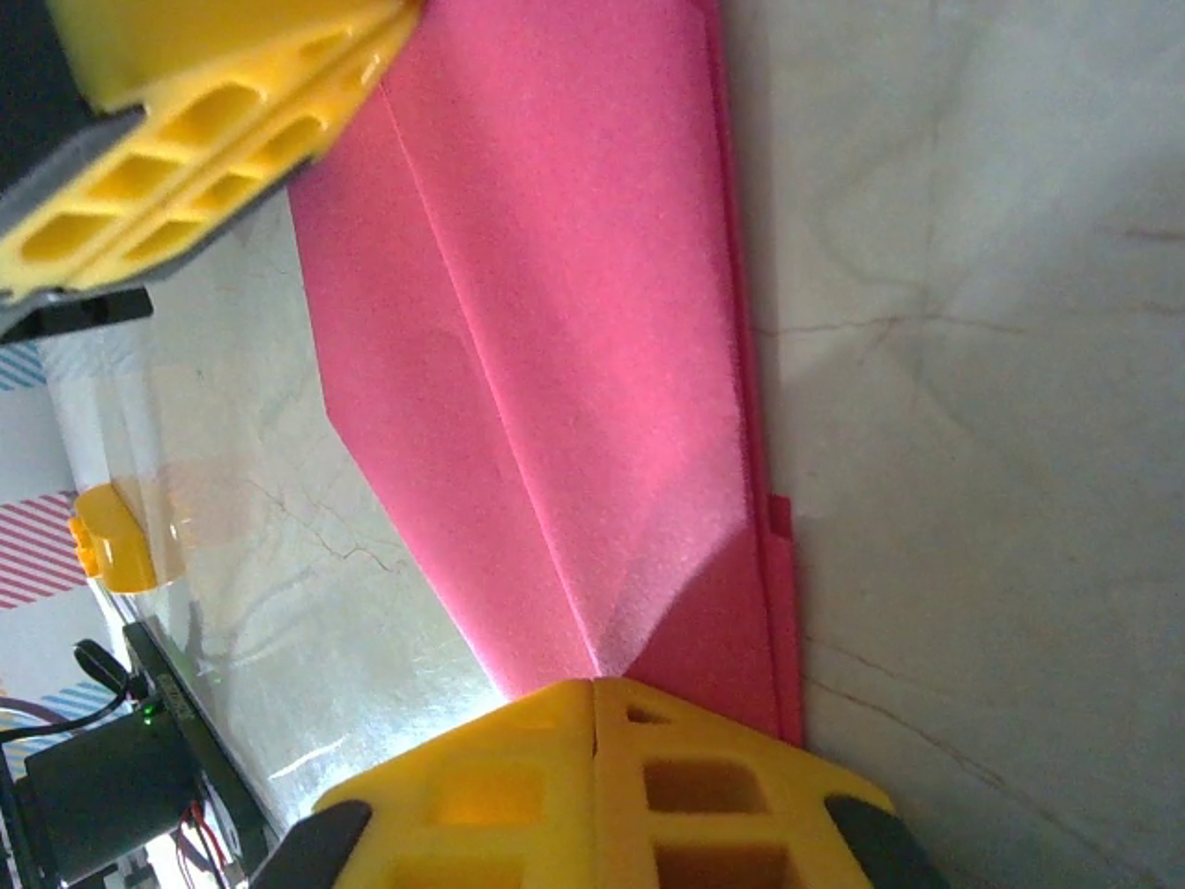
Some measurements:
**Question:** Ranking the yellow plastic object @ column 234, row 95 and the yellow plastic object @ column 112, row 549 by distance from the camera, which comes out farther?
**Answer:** The yellow plastic object @ column 112, row 549

